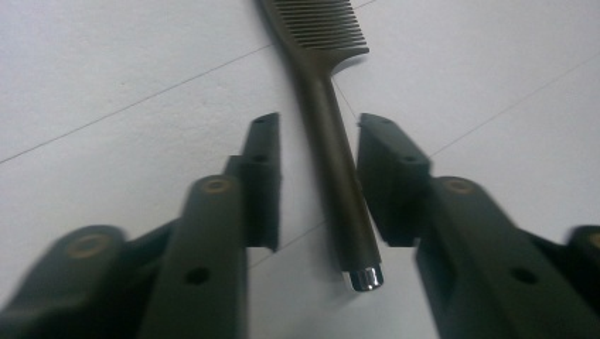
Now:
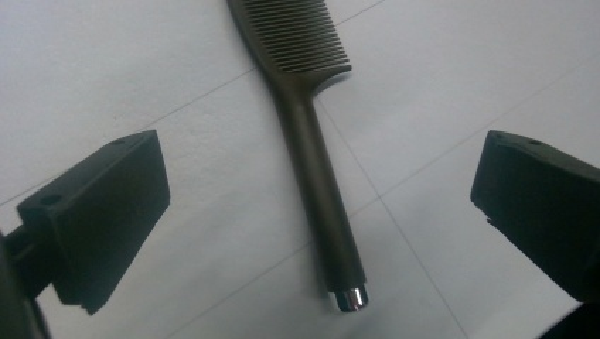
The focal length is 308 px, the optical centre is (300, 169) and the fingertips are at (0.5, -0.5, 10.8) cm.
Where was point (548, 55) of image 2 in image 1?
[549, 55]
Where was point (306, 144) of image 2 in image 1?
[324, 121]
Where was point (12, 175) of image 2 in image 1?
[4, 136]
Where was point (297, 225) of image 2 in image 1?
[310, 204]
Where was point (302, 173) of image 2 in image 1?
[319, 149]
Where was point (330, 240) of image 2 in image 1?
[345, 218]
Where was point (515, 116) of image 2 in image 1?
[519, 110]
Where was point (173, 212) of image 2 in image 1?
[182, 185]
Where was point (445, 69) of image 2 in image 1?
[455, 61]
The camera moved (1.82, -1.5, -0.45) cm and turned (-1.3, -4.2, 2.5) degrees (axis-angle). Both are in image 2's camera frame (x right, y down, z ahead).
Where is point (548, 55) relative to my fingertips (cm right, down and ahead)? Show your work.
Same point in image 1: (549, 55)
Lens distortion: small
Without the rotation = (549, 55) rotated by (1.3, 4.2, -2.5) degrees = (586, 27)
Disparity in x = 586 - 548 = 38 px
Pixels from centre = 586 - 300 = 286 px
Depth = (focal length * move right - pixels from centre * move ahead) / disparity = (308 * 1.82 - 286 * (-0.45)) / 38 = (560.56 - (-128.7)) / 38 = 689.26 / 38 = 18.1 cm
Right of the camera: about 14.7 cm
Down from the camera: about -6.8 cm
From the fingertips = (right, down, depth) - fingertips = (14.7, -6.8, 18.1) - (0.5, -0.5, 10.8) = (14.2, -6.3, 7.3) cm
Is that point where the fingertips would close? no
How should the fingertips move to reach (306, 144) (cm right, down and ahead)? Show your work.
Same point in image 1: (324, 121)
Lens distortion: small
Without the rotation = (324, 121) rotated by (1.3, 4.2, -2.5) degrees = (345, 112)
Disparity in x = 345 - 306 = 39 px
Pixels from centre = 345 - 300 = 45 px
Depth = (focal length * move right - pixels from centre * move ahead) / disparity = (308 * 1.82 - 45 * (-0.45)) / 39 = (560.56 - (-20.25)) / 39 = 580.81 / 39 = 14.9 cm
Right of the camera = (x - centre x) * depth / focal length = (306 - 300) * 14.9 / 308 = 0.3 cm
Down from the camera = (y - centre y) * depth / focal length = (144 - 169) * 14.9 / 308 = -1.2 cm
From the fingertips = (right, down, depth) - fingertips = (0.3, -1.2, 14.9) - (0.5, -0.5, 10.8) = (-0.2, -0.7, 4.1) cm
Is that point where the fingertips would close? no
